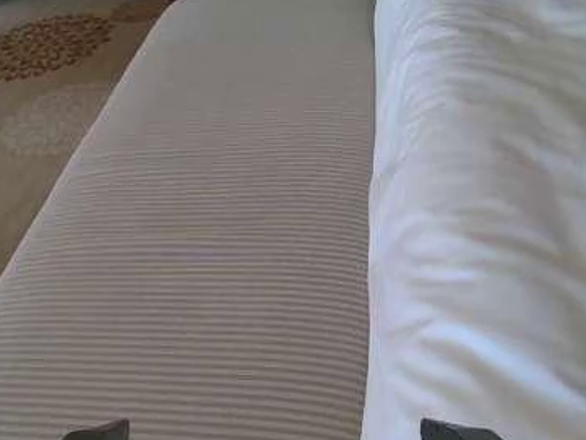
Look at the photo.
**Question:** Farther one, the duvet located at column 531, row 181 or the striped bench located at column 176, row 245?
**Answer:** striped bench

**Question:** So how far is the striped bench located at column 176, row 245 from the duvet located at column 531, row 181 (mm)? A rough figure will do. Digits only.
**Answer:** 404

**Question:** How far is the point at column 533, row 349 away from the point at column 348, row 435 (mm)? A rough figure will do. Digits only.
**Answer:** 213

